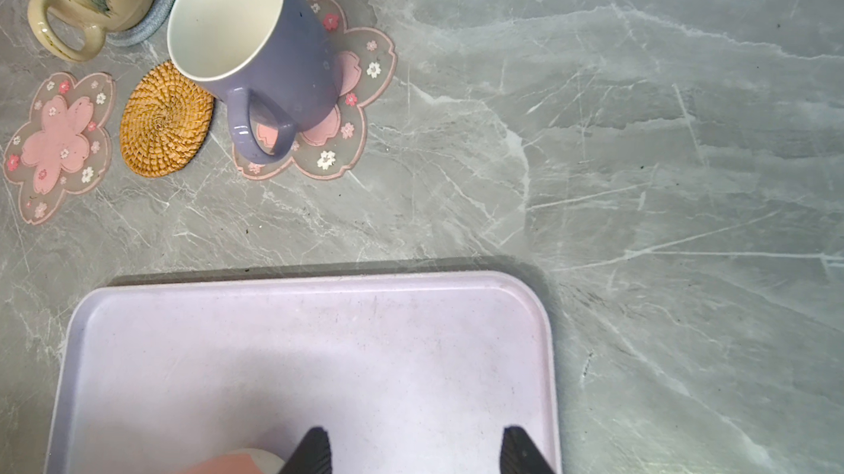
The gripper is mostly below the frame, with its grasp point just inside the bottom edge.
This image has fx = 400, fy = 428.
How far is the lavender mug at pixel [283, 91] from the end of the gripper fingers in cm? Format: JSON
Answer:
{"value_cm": 23}
